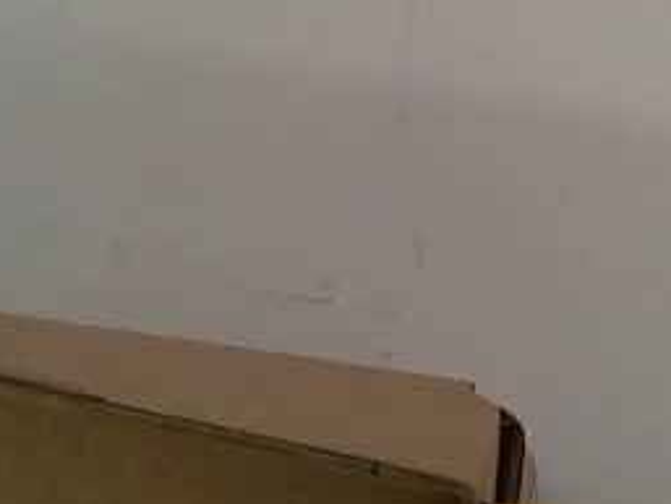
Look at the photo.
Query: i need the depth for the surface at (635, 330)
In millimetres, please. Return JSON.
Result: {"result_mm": 211}
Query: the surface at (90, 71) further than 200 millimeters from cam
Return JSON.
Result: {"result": true}
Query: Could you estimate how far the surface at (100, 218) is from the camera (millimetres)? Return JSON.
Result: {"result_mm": 240}
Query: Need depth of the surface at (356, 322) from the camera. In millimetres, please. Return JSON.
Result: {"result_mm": 222}
